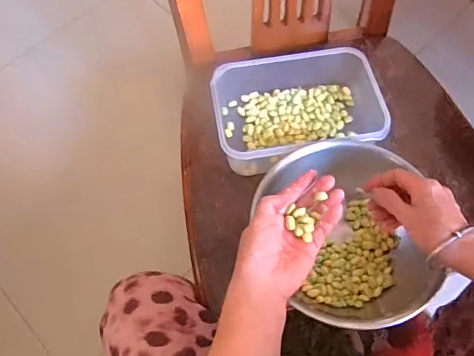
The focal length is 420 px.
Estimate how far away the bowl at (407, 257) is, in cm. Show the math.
Edge pixels: (256, 190), (447, 276)
Actual span ≈ 24.5 cm
Span in pixels = √((447 − 256)² + (276 − 190)²) = 209 px
Depth = focal length × actual span / span in pixels = 420 × 24.5 / 209 = 49.2 cm
